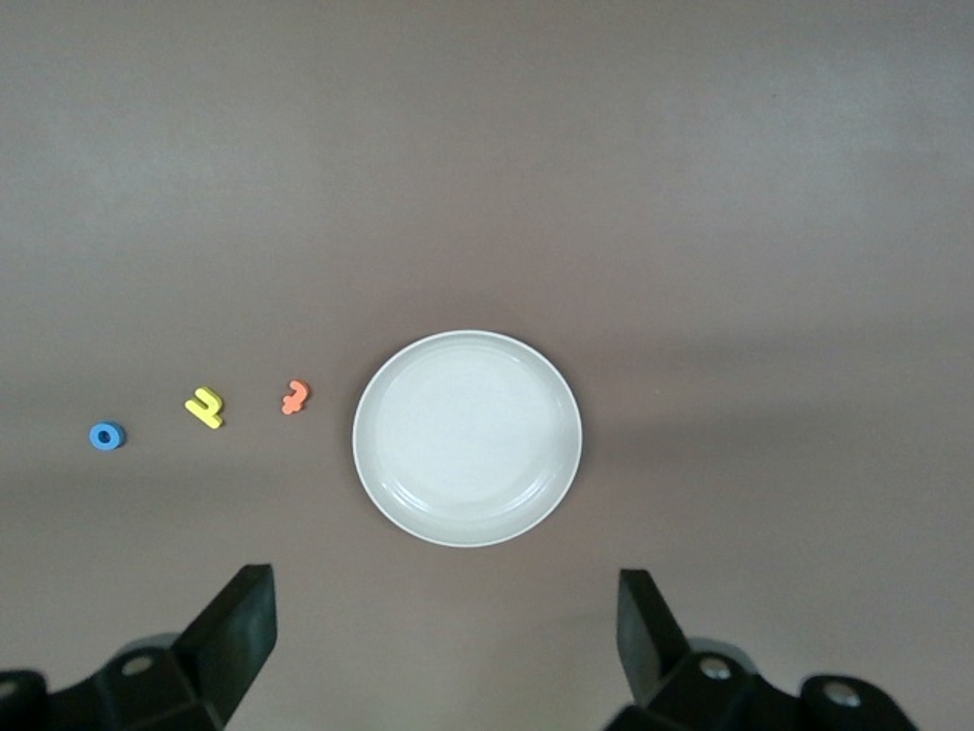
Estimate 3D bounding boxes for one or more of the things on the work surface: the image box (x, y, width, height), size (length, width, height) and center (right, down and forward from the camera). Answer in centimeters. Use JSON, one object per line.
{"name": "white plate", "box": [353, 330, 228, 217], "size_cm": [19.4, 19.2, 1.8], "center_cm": [-1.7, 6.6, 52.5]}

